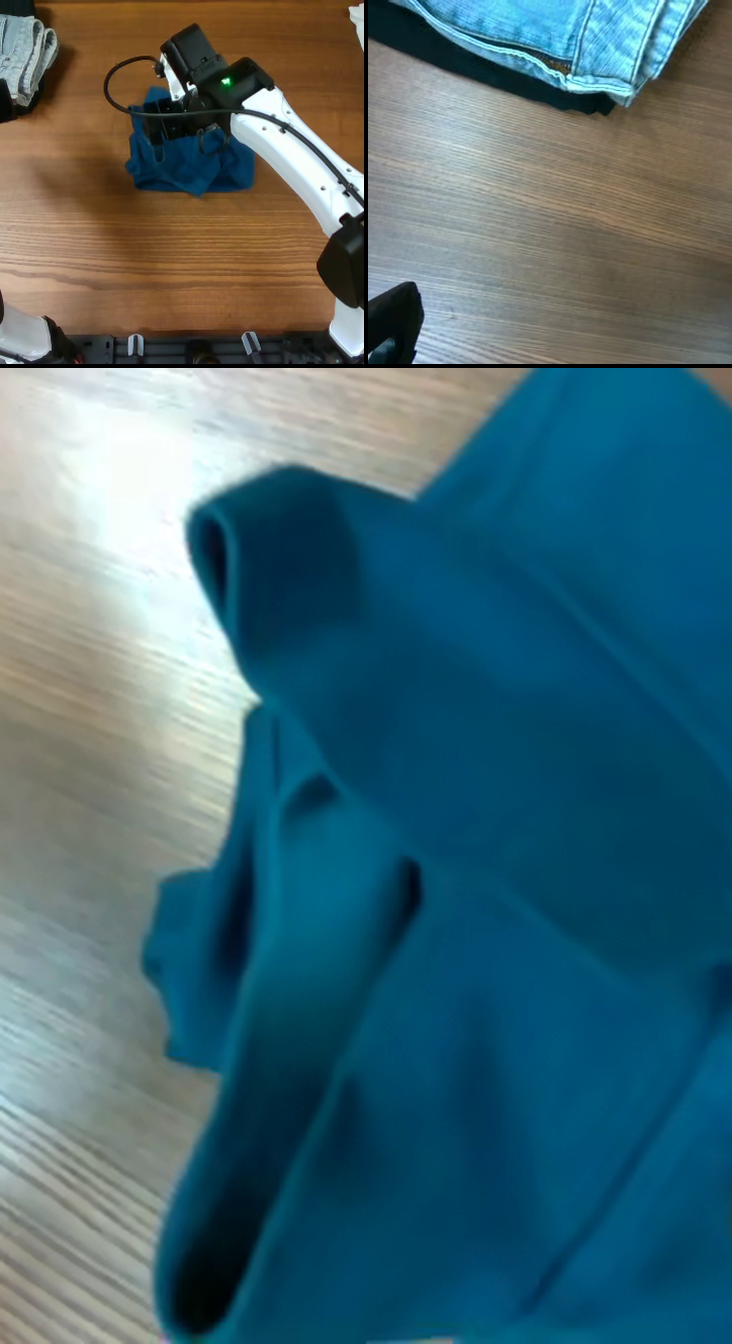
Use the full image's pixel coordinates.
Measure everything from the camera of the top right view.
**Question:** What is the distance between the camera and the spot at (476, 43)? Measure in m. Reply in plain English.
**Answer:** Maybe 0.195 m.

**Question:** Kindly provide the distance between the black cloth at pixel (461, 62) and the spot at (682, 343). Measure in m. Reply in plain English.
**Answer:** They're about 0.297 m apart.

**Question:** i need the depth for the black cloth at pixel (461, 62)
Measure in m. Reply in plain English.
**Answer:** 0.256 m.

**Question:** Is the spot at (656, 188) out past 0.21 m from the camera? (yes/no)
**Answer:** yes

